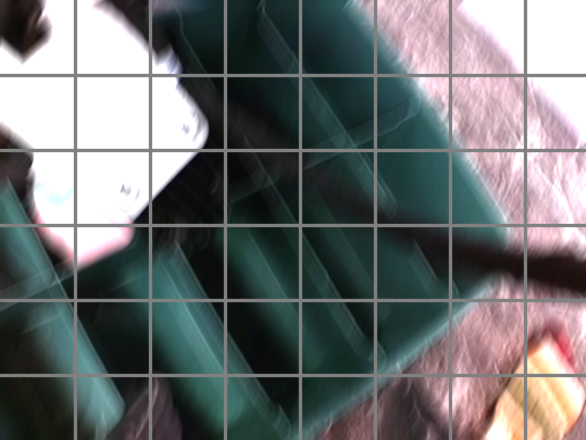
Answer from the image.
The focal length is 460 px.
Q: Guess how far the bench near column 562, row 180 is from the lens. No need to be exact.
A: Its depth is about 442 mm.
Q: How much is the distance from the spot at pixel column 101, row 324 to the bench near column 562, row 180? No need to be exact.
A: Around 457 mm, point to point.
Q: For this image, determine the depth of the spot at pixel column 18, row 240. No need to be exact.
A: About 250 mm from the camera.
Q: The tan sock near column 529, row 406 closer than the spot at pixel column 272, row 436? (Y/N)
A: N
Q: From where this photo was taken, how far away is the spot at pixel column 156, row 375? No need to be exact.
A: The depth is 254 mm.
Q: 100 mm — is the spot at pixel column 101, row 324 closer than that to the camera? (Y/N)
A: N
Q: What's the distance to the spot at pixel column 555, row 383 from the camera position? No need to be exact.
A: The camera is 331 mm from the spot at pixel column 555, row 383.
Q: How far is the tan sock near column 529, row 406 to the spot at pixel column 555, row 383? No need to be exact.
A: About 32 mm apart.
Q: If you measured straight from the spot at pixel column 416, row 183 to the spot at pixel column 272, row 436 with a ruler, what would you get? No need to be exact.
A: About 187 mm, straight-line.
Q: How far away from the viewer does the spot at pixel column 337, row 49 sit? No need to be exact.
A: Approximately 316 mm.
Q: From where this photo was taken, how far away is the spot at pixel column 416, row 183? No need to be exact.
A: Depth: 305 mm.
